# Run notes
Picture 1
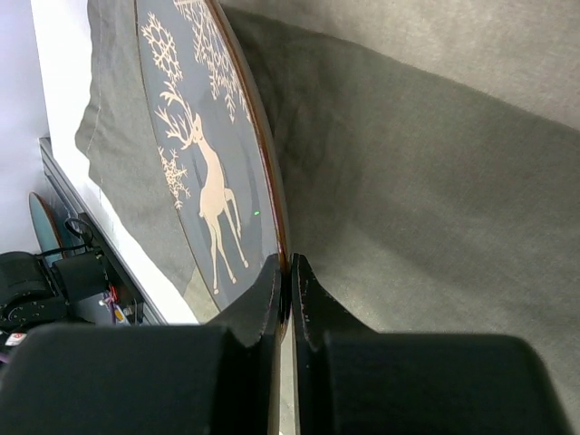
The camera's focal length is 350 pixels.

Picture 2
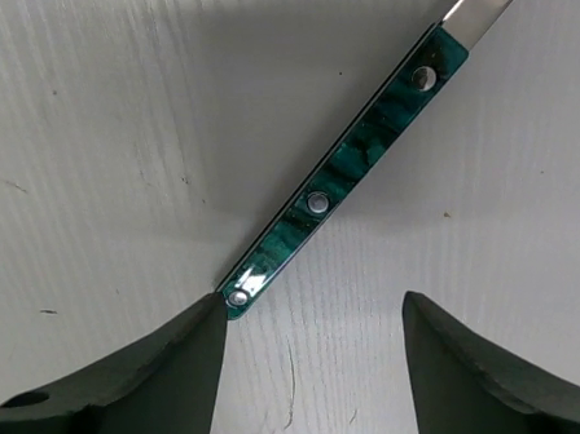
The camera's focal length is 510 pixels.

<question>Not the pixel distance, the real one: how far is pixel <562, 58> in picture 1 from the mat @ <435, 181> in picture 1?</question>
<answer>That's roughly 5.5 cm.</answer>
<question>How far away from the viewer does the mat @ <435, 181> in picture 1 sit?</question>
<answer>Around 14.2 cm.</answer>
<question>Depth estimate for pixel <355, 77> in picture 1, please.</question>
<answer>It's roughly 15.5 cm from the lens.</answer>
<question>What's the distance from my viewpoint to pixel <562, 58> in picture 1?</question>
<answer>Its depth is about 10.5 cm.</answer>
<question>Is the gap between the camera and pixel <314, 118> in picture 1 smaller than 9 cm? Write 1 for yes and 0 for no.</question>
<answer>0</answer>
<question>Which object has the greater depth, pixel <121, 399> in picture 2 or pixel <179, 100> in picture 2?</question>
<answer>It's pixel <179, 100> in picture 2.</answer>
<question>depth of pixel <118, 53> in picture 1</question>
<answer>The depth is 30.6 cm.</answer>
